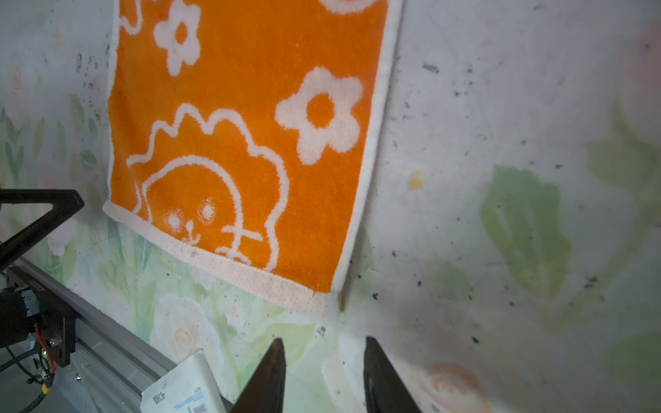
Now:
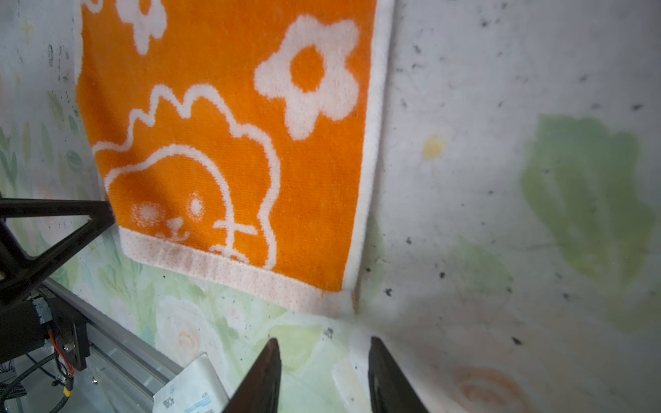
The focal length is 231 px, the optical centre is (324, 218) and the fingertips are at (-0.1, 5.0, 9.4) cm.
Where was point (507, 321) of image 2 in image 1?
[468, 324]
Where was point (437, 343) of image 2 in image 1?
[413, 342]
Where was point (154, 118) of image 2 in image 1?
[177, 130]
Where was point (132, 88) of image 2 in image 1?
[159, 103]
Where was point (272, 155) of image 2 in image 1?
[283, 174]
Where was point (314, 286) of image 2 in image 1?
[307, 287]
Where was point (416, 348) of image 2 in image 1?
[396, 345]
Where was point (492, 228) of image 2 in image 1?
[459, 247]
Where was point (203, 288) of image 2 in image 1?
[207, 287]
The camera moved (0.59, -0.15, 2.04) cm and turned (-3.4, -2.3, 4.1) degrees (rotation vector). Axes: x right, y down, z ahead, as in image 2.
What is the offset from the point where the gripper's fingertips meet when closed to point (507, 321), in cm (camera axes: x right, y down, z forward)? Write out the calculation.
Same point in image 1: (468, 324)
Lens distortion: small
Without the rotation = (468, 324) rotated by (3.4, 2.3, -4.1) degrees = (484, 300)
Parallax in x = 484 − 507 = -23 px
Pixels from centre = 484 − 324 = 160 px
Depth = (focal length × move right − pixels from centre × move ahead) / parallax = (231 × 0.59 − 160 × 2.04) / (-23) = (136.29 − 326.4) / (-23) = -190.11 / (-23) = 8.3 cm
Right of the camera ≈ 6.6 cm
Down from the camera ≈ 3.5 cm
Offset = (right, down, depth) − fingertips = (6.6, 3.5, 8.3) − (-0.1, 5.0, 9.4) = (6.7, -1.5, -1.1) cm
Would the fingertips close on that exact spot? no
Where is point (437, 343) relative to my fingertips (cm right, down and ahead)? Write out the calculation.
Same point in image 1: (413, 342)
Lens distortion: small, but non-square pixels can throw off triangulation
Depth ≈ 9.8 cm
Right of the camera ≈ 4.8 cm
Down from the camera ≈ 4.9 cm
Offset = (right, down, depth) − fingertips = (4.8, 4.9, 9.8) − (-0.1, 5.0, 9.4) = (4.9, -0.1, 0.4) cm
Would the fingertips close on that exact spot? maybe
